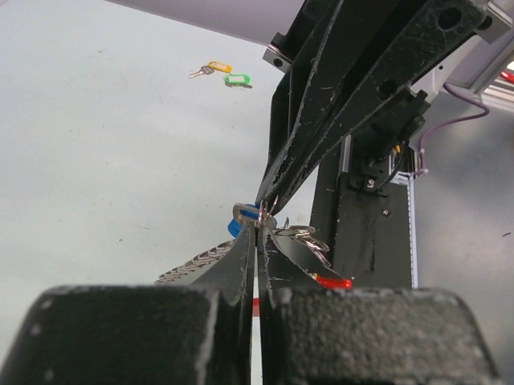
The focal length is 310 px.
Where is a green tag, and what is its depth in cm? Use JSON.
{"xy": [234, 78], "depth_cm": 63.0}
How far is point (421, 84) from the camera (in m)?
0.439
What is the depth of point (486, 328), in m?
0.429
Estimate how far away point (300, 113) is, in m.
0.158
